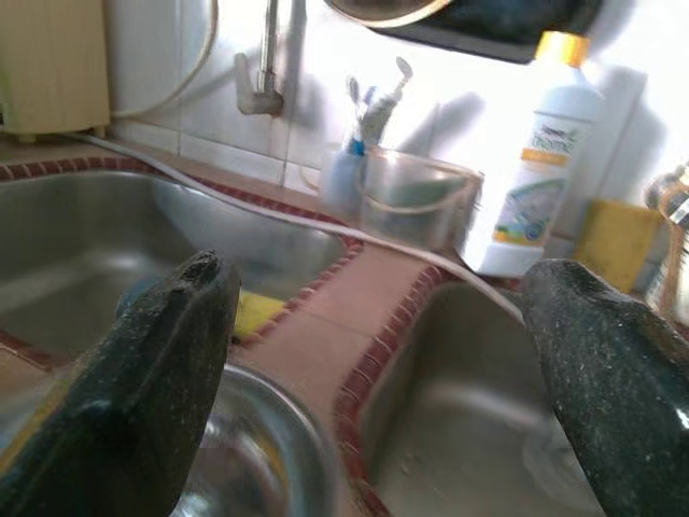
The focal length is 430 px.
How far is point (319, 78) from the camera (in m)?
0.545
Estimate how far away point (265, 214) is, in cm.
51.8
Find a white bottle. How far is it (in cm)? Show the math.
Pixel: (522, 196)
Edges: (486, 275), (583, 37)
Span in the image = √((583 - 486)² + (275 - 37)²) = 257 px
Actual span ≈ 22.6 cm
Depth = focal length × actual span / span in the image = 430 × 22.6 / 257 = 37.8 cm
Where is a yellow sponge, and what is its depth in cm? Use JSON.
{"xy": [256, 309], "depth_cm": 53.5}
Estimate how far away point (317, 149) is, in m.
0.576
